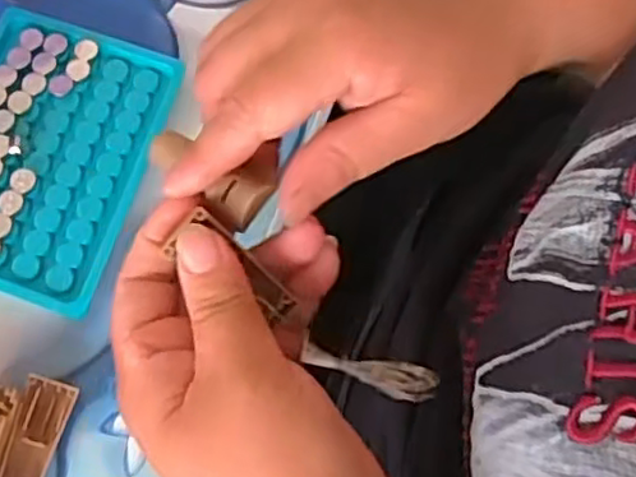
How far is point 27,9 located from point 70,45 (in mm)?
31

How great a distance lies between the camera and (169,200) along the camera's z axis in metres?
0.272

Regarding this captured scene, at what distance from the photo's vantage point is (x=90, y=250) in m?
0.330

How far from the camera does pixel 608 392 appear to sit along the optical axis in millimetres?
236

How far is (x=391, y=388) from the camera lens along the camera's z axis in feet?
1.065

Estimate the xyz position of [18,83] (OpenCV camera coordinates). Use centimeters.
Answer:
(-14.0, -7.2, 34.1)

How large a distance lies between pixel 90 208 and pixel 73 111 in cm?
4.9

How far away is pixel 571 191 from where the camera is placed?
27.8cm

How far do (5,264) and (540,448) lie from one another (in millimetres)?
214

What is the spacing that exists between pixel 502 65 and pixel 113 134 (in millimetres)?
171

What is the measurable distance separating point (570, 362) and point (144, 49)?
226mm

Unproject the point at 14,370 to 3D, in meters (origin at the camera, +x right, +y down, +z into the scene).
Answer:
(-0.130, 0.057, 0.320)

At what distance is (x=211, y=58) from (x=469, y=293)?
137mm

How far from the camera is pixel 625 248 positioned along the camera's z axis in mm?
253

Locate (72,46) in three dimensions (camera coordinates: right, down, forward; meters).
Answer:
(-0.117, -0.092, 0.352)

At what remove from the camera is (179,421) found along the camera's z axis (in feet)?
0.769

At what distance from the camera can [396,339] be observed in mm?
384

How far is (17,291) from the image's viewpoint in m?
0.315
